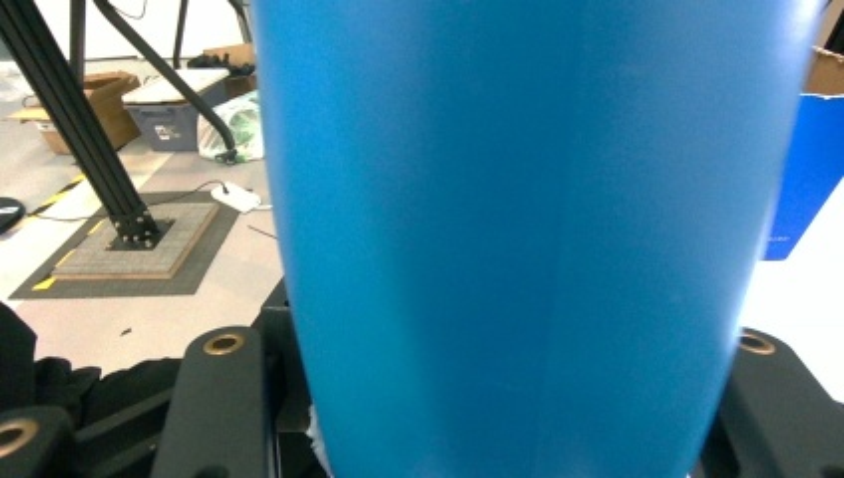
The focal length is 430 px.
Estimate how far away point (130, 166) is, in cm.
215.7
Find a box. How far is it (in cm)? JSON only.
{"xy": [106, 84], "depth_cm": 232.4}
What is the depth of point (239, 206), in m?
1.805
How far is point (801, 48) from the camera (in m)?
0.046
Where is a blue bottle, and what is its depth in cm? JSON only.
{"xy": [526, 148], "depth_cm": 4.4}
